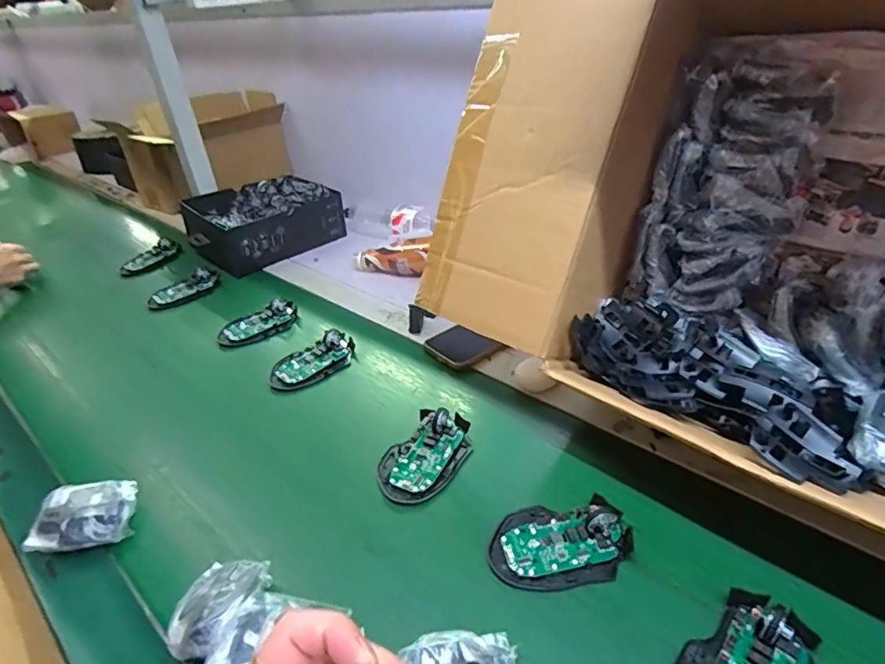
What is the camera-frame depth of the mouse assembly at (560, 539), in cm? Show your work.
Edges: (488, 560), (632, 531)
Physical size across the line of sight ≈ 12.1 cm
Size in the image = √((632 - 488)² + (560 - 531)²) = 147 px
Focal length ≈ 520 px
Depth = focal length × physical size / size in the image = 520 × 12.1 / 147 = 42.8 cm
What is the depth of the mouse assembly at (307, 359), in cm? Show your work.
Edges: (270, 386), (353, 338)
Physical size across the line of sight ≈ 12.2 cm
Size in the image = √((353 - 270)² + (386 - 338)²) = 96 px
Depth = focal length × physical size / size in the image = 520 × 12.2 / 96 = 66.1 cm
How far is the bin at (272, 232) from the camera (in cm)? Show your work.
Edges: (189, 242), (343, 206)
Physical size across the line of sight ≈ 29.7 cm
Size in the image = √((343 - 189)² + (242 - 206)²) = 158 px
Depth = focal length × physical size / size in the image = 520 × 29.7 / 158 = 97.7 cm
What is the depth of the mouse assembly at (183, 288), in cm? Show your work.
Edges: (150, 310), (217, 271)
Physical size across the line of sight ≈ 12.8 cm
Size in the image = √((217 - 150)² + (310 - 271)²) = 78 px
Depth = focal length × physical size / size in the image = 520 × 12.8 / 78 = 85.3 cm
